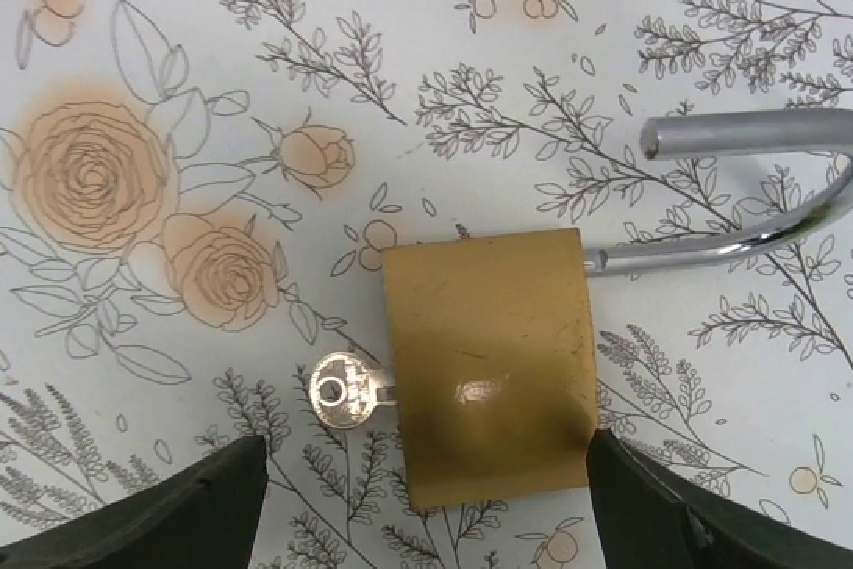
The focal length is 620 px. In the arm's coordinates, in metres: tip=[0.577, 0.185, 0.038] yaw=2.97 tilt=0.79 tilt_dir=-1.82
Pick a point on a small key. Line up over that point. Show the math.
Small key: pixel (347, 386)
Where the gripper would land: (427, 447)
Offset right in the image ≈ -0.021 m
Offset up in the image ≈ 0.014 m
Image right, in the arm's axes = (cos(yaw), sin(yaw)) = (cos(2.97), sin(2.97)) = (-0.985, 0.171)
Image up, in the arm's axes = (-sin(yaw), cos(yaw)) = (-0.171, -0.985)
Move = offset right × image right + offset up × image up = -0.021 × (-0.985, 0.171) + 0.014 × (-0.171, -0.985) = (0.018, -0.017) m
New position = tip + move = (0.577, 0.185) + (0.018, -0.017) = (0.595, 0.168) m
Length of the move = √(0.018² + (-0.017)²) = 0.025 m
Already lined up (within 0.02 m)? 0.025 ≥ 0.02, so no
